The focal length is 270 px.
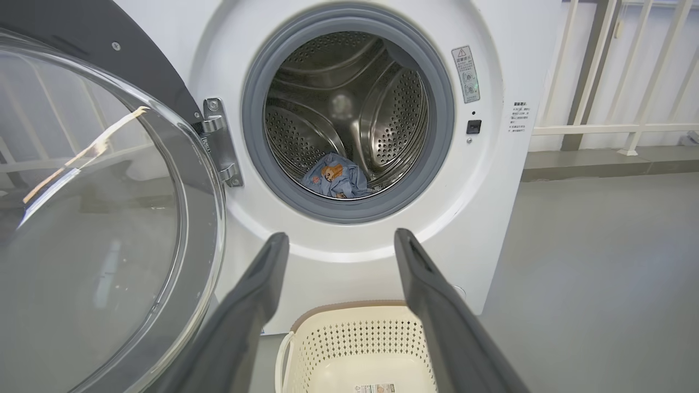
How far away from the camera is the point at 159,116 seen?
0.707 ft

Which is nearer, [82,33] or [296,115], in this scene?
[82,33]

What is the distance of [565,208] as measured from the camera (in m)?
1.000

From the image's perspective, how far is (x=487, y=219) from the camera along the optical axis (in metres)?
0.461

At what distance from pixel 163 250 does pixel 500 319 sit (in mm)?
659

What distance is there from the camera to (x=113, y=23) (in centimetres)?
21.3

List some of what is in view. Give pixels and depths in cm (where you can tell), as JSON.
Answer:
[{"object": "open door", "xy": [98, 218]}, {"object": "clothes", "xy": [337, 177], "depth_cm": 57.6}]

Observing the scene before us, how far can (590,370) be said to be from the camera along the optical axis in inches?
18.55

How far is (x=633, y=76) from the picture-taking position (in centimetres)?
113.8

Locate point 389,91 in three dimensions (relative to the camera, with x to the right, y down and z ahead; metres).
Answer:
(0.099, -0.237, 0.642)

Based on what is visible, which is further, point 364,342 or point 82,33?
point 364,342

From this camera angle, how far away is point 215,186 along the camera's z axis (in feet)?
0.826

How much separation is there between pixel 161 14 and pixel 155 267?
11.09 inches

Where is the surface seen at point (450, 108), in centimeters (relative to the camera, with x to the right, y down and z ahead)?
(15.0, -11.9, 38.9)

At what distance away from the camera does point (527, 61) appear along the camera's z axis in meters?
0.350

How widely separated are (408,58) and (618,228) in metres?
1.005

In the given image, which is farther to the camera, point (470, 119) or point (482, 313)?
point (482, 313)

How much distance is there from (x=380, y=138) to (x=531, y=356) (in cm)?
57.3
